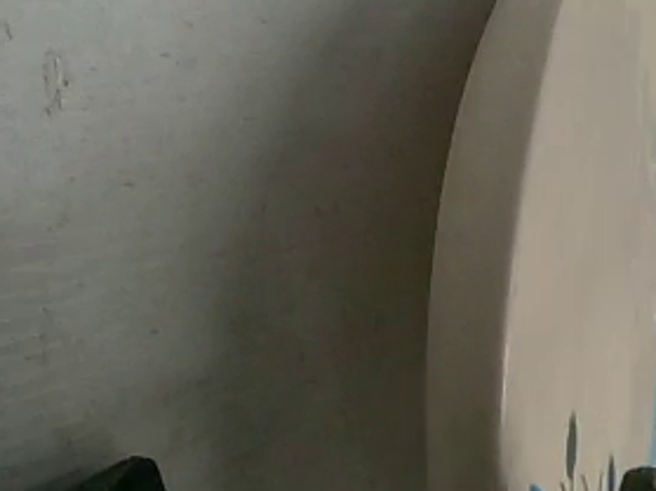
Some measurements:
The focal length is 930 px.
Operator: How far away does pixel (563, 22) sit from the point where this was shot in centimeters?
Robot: 16.4 cm
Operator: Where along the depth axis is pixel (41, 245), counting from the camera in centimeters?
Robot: 13.8 cm
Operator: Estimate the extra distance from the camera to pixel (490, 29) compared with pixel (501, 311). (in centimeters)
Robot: 2.7 cm
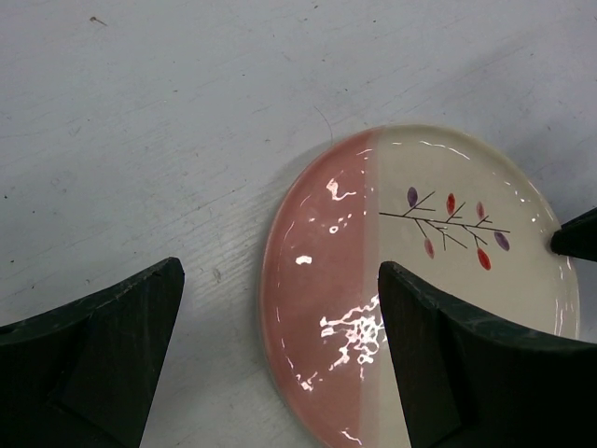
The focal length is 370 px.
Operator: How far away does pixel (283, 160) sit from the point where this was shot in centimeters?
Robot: 24.0 cm
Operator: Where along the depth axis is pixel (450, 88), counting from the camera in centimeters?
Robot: 28.5 cm
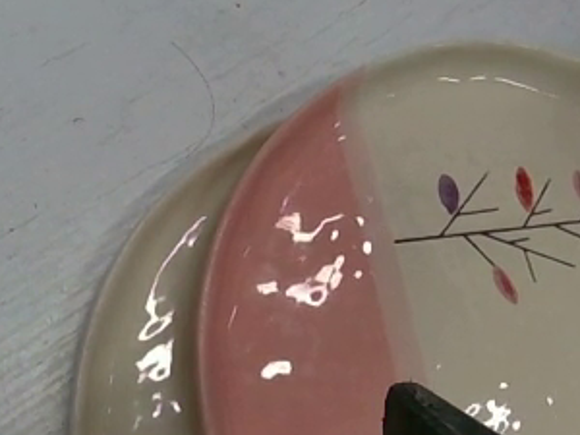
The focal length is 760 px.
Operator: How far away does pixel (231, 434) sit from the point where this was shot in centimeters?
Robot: 19.9 cm
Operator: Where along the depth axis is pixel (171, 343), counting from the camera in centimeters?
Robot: 21.5 cm
